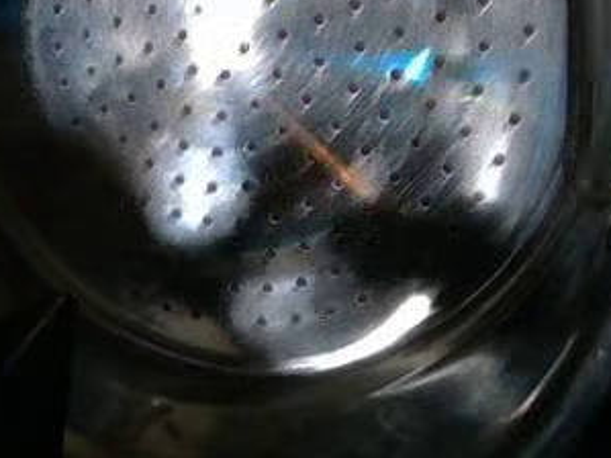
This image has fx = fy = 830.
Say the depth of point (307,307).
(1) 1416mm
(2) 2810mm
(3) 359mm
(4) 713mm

(3) 359mm

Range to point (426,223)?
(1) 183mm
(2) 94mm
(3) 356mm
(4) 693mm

(3) 356mm

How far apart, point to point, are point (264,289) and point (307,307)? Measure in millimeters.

26mm

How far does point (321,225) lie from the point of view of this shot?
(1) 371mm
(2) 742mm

(1) 371mm

